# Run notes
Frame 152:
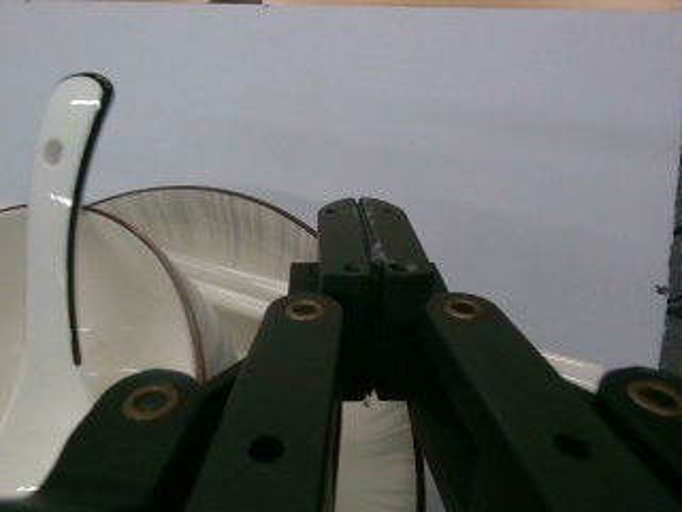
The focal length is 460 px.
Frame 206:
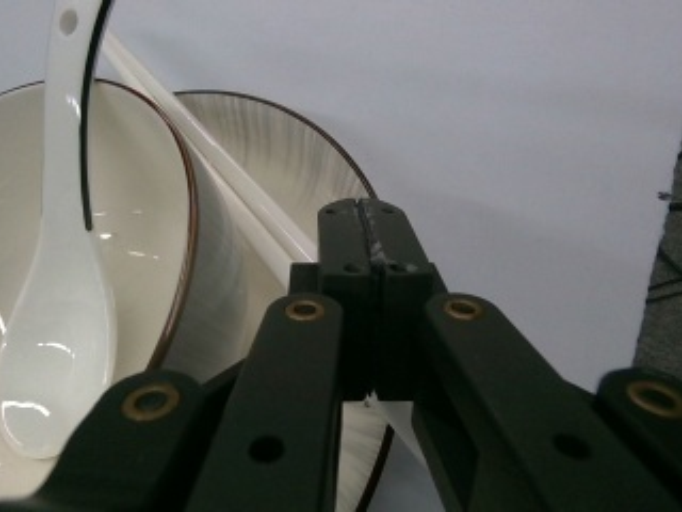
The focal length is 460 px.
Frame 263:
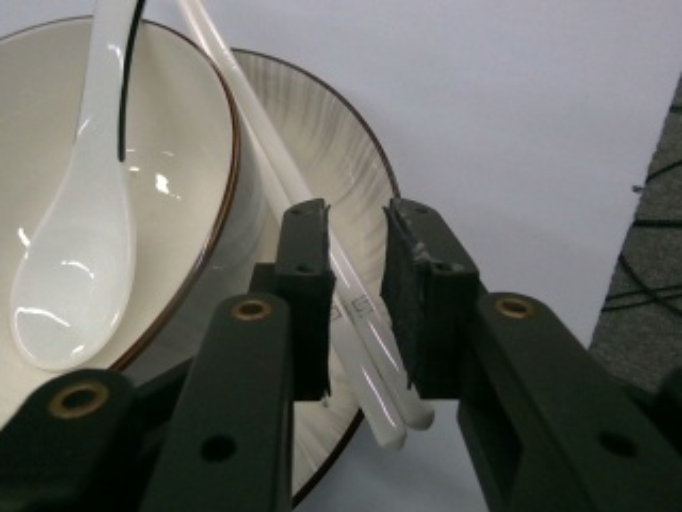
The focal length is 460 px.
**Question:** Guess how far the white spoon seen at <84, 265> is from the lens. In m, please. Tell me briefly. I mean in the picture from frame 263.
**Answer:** About 0.137m from the camera.

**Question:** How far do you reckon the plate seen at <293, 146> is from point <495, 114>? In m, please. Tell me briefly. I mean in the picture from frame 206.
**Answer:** I get 0.075m.

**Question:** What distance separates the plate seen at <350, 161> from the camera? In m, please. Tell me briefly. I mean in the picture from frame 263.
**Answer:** About 0.156m from the camera.

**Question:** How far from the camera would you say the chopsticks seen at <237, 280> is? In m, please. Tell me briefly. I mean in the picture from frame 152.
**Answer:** I'd say 0.164m.

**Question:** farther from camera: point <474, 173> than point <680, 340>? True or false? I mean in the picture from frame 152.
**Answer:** false

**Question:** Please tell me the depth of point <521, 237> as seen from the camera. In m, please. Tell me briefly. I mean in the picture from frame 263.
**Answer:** The depth is 0.158m.

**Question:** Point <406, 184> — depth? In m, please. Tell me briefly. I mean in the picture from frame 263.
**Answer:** The camera is 0.174m from point <406, 184>.

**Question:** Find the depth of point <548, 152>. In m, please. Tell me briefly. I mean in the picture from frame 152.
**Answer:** About 0.172m.

